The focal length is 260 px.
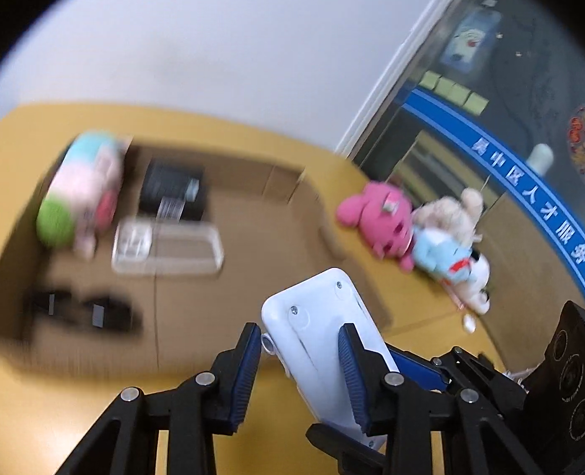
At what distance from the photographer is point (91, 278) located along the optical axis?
0.244 m

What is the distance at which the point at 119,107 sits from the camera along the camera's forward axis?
620mm

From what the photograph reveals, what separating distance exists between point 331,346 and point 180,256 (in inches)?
11.00

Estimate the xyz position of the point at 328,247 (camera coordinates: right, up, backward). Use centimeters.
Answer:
(6.0, -1.7, -42.2)

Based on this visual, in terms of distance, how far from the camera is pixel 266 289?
36.6 centimetres

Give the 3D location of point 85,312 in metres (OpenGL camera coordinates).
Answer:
(-0.234, -0.077, -0.213)

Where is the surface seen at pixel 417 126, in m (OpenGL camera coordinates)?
(0.492, 0.455, -0.888)

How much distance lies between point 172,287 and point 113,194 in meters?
0.144

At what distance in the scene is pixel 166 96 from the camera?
2.249ft

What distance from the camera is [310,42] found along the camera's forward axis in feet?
2.266

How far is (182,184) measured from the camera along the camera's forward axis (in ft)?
1.266

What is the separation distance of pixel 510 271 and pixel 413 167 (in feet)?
1.764

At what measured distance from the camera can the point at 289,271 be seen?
1.360ft

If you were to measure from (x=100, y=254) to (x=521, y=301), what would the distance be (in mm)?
959

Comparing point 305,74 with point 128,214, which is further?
point 305,74

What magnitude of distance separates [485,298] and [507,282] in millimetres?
117

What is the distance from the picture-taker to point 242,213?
0.470 m

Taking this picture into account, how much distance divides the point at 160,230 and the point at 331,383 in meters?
0.332

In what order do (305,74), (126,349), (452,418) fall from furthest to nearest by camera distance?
(305,74)
(126,349)
(452,418)

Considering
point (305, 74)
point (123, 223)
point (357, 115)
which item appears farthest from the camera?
point (357, 115)

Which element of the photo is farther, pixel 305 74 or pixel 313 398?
pixel 305 74

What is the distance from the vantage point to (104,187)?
251 millimetres

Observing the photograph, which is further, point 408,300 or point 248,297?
point 408,300
